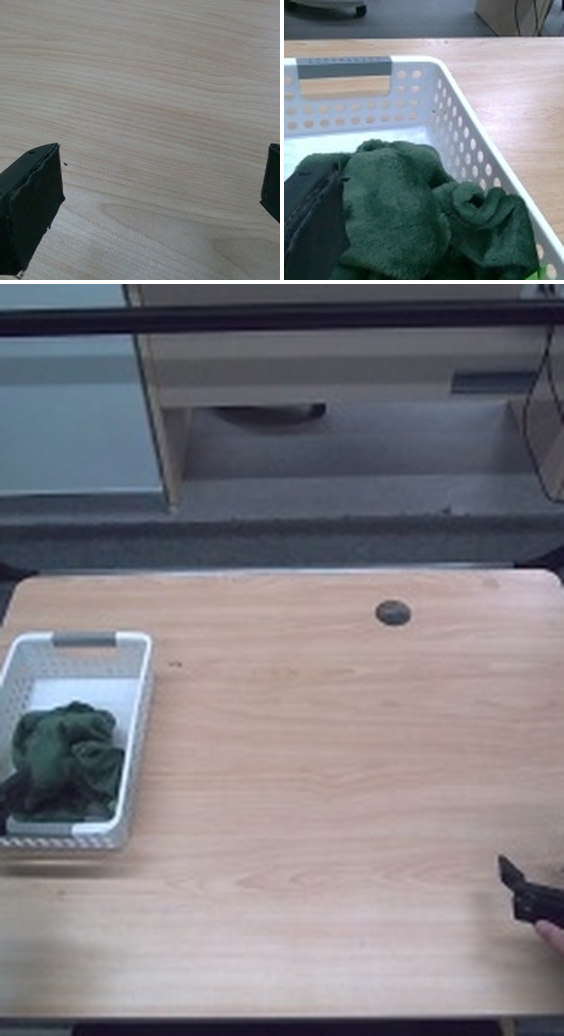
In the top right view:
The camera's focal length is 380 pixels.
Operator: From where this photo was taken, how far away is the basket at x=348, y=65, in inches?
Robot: Approximately 12.9 in.
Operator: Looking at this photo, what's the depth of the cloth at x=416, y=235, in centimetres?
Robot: Around 18.4 cm.
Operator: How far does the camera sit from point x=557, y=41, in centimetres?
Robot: That's 61.6 cm.
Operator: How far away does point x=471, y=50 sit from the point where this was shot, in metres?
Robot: Estimated at 0.545 m.
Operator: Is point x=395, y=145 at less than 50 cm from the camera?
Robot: Yes.
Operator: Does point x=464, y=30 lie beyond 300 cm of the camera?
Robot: No.
